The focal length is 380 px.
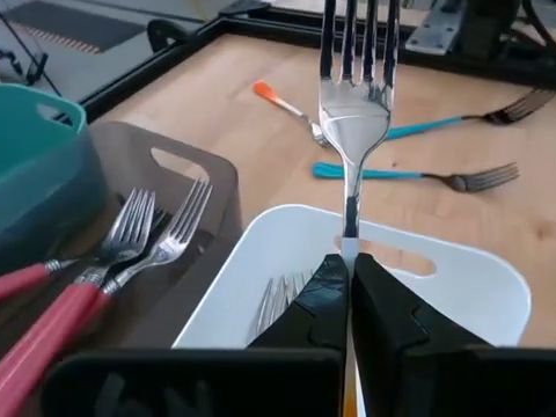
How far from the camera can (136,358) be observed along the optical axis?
0.121ft

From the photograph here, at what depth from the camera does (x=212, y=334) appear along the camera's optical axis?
199mm

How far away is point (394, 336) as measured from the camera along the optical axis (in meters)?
0.06

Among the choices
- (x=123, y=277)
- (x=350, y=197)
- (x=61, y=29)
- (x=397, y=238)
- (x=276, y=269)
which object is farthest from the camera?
(x=61, y=29)

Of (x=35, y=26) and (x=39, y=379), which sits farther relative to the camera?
(x=35, y=26)

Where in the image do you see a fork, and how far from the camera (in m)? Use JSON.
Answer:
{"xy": [357, 87], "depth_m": 0.109}

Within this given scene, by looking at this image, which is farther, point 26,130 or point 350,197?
point 26,130

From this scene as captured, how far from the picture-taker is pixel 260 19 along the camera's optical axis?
57.9 centimetres

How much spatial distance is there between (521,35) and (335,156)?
0.29 meters

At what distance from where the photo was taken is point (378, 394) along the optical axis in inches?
2.81

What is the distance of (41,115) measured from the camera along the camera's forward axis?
13.89 inches

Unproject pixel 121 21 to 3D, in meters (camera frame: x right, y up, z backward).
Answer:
(-1.203, 1.442, -2.990)

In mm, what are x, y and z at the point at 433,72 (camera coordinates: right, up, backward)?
(190, 166, -444)

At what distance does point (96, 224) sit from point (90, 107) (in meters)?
0.18

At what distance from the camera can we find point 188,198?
0.28 metres

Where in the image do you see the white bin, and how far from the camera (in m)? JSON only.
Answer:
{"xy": [476, 291], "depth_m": 0.183}

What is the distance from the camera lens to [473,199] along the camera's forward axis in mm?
302

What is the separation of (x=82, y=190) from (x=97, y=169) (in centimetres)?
2.0

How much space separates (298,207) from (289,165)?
15.7cm
